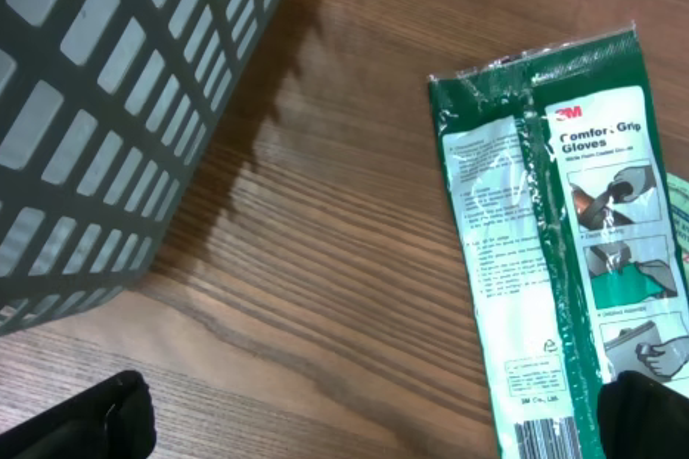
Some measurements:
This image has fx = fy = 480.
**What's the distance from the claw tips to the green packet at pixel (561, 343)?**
Roughly 24.3 centimeters.

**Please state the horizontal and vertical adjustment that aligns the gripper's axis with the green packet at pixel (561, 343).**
Right: 11.4 centimeters, down: 12.9 centimeters.

